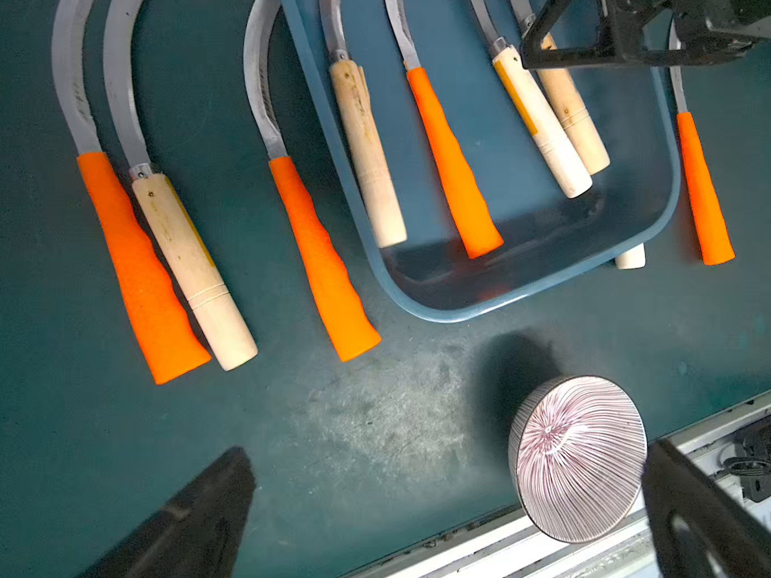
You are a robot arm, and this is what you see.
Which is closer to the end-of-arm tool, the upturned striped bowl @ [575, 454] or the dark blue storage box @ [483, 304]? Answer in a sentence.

If you compare the upturned striped bowl @ [575, 454] and the dark blue storage box @ [483, 304], the one nearest the gripper jaws is the dark blue storage box.

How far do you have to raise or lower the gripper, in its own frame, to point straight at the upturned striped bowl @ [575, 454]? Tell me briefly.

It's 191 mm down.

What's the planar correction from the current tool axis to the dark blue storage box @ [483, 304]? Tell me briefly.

The gripper should go 30 mm right and 38 mm down.

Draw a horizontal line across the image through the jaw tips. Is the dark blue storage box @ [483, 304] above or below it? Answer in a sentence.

The dark blue storage box @ [483, 304] appears above the jaw tips in the image.

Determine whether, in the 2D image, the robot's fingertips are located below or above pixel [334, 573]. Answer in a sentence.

In the 2D image, the robot's fingertips are above pixel [334, 573].

